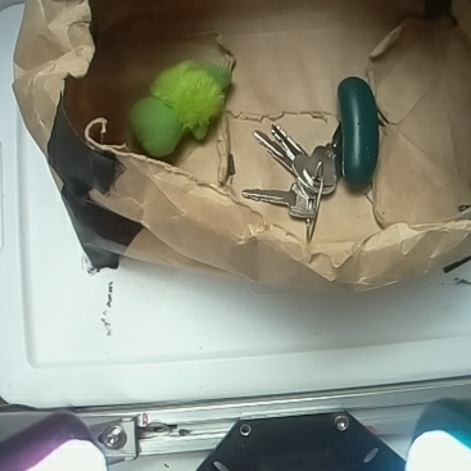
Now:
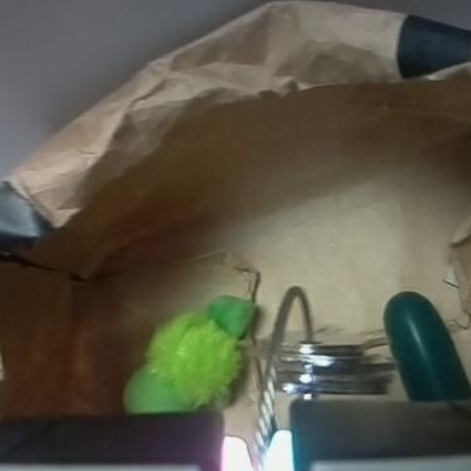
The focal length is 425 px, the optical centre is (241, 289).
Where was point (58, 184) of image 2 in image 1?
out of view
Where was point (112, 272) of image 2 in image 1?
[117, 38]
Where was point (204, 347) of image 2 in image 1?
[200, 83]
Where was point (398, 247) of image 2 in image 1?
[335, 59]
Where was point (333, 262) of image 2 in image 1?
[289, 61]
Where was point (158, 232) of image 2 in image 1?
[163, 12]
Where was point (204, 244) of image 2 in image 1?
[197, 30]
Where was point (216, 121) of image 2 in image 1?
out of view
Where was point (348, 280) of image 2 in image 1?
[298, 75]
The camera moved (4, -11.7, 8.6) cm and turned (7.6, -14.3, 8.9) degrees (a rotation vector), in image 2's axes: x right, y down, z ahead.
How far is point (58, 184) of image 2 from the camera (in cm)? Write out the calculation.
Match in image 1: out of view, so can't triangulate
Estimated depth ~ 14.1 cm
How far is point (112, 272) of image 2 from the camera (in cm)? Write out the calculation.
Match in image 1: (117, 38)
Lens distortion: too large to triangulate
Estimated depth ~ 24.2 cm
